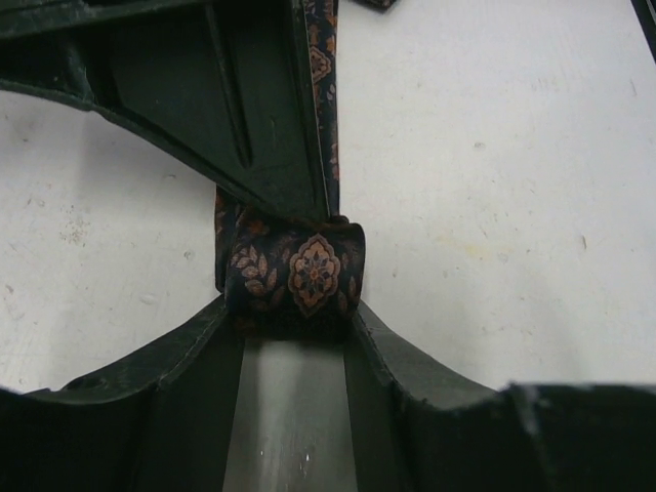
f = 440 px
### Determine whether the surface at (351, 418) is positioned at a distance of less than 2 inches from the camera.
no

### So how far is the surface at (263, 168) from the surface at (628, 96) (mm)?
Roughly 188 millimetres.

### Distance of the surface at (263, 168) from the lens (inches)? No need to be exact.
Its depth is about 5 inches.

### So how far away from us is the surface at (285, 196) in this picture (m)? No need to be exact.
It's roughly 0.13 metres from the lens.

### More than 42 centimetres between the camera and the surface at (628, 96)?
no

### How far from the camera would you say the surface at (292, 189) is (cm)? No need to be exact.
About 13 centimetres from the camera.

